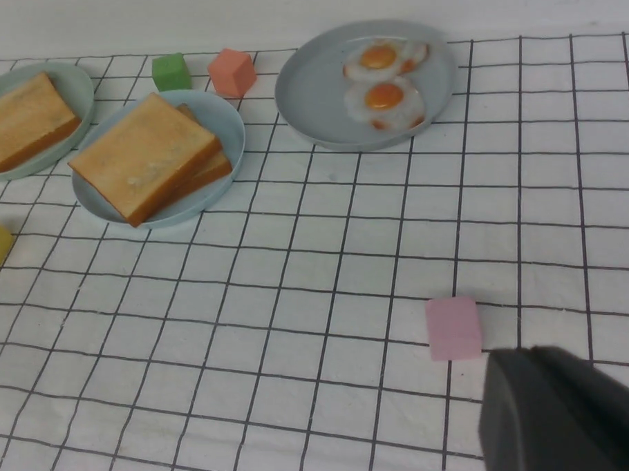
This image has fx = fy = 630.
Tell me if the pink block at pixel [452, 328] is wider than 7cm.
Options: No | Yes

No

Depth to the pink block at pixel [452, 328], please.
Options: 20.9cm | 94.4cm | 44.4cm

44.4cm

